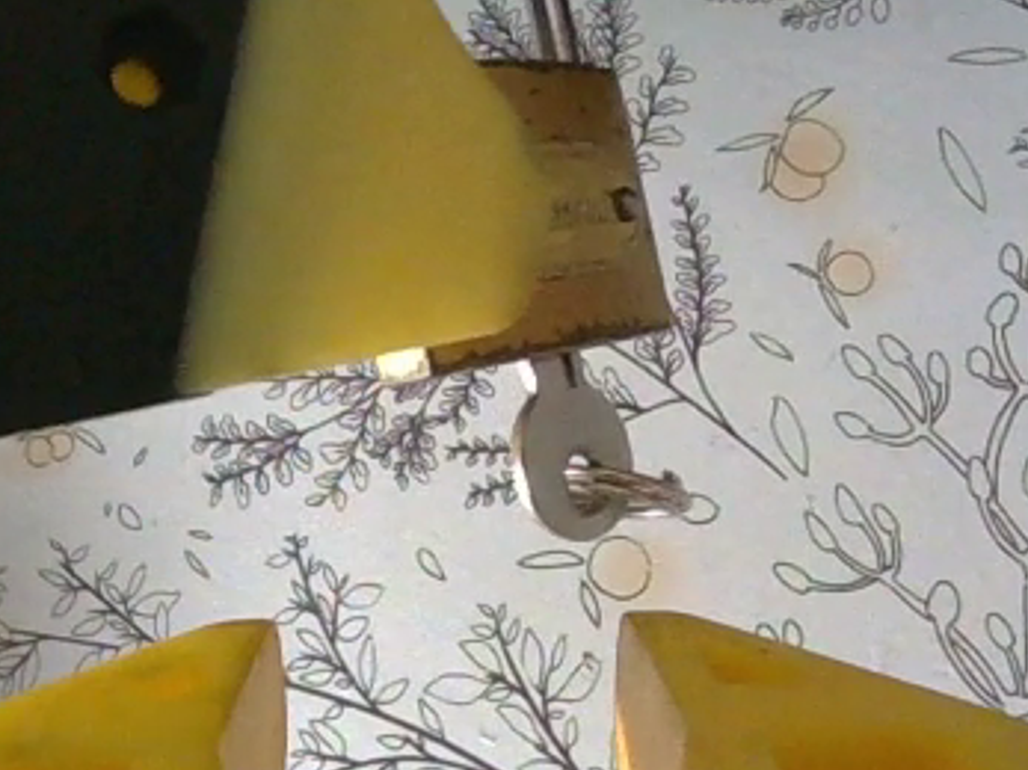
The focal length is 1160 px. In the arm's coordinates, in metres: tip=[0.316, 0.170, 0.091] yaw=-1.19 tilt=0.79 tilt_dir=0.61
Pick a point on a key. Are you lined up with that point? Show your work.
Key: pixel (561, 448)
Going straight down, the gripper lands at: (565, 653)
Gap right in the picture: about 0.010 m
Gap up in the picture: about 0.019 m
Picture right, in the arm's axes = (cos(yaw), sin(yaw)) = (cos(-1.19), sin(-1.19)) = (0.372, -0.928)
Picture up, in the arm's axes = (-sin(yaw), cos(yaw)) = (0.928, 0.372)
Move = gap right * picture right + gap up * picture up = 0.010 * (0.372, -0.928) + 0.019 * (0.928, 0.372) = (0.021, -0.002) m
New position = tip + move = (0.316, 0.170) + (0.021, -0.002) = (0.337, 0.168) m
Length of the move = sqrt(0.021^2 + (-0.002)^2) = 0.021 m
Lined up (within 0.02 m)? 0.021 >= 0.02, so no
